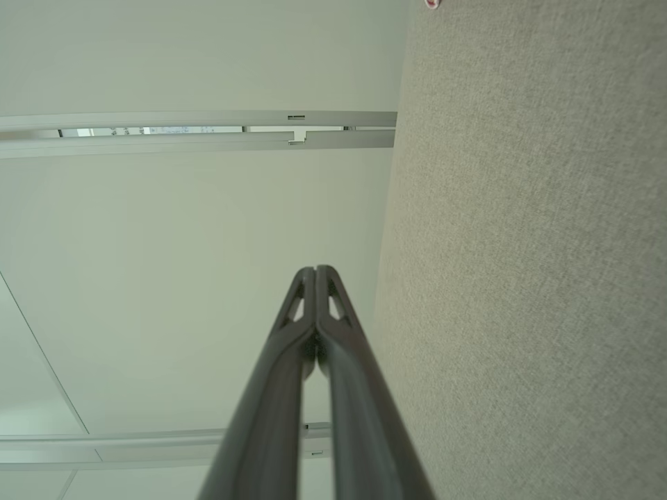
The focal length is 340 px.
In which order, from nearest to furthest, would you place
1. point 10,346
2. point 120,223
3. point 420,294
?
point 420,294
point 120,223
point 10,346

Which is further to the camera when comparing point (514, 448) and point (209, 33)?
point (209, 33)

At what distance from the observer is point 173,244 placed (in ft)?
2.690

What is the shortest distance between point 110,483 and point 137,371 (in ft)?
1.775

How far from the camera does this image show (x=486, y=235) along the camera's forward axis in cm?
23.5

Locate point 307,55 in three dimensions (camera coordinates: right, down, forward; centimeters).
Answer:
(-5.1, -37.8, 65.9)

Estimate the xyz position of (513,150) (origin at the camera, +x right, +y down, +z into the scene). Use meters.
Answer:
(0.104, -0.058, 0.206)

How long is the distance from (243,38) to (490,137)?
588mm

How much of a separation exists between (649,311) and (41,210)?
3.301 feet

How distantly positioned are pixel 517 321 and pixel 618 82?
5.09 inches

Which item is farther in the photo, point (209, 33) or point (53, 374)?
point (53, 374)

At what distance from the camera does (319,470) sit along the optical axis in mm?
1064

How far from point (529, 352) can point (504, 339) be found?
0.021 meters

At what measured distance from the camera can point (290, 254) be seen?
873 mm

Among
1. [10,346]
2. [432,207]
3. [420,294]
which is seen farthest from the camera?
[10,346]

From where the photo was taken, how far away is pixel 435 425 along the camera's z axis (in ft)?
1.064

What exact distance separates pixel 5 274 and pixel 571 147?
1156 mm

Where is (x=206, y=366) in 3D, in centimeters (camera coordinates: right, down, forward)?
(-39.3, 36.1, 103.3)

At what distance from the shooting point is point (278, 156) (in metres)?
0.751

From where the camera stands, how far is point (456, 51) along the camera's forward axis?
0.264m

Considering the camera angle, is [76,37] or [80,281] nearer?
[76,37]

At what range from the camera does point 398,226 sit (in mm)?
413

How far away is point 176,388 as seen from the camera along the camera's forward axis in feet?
3.507
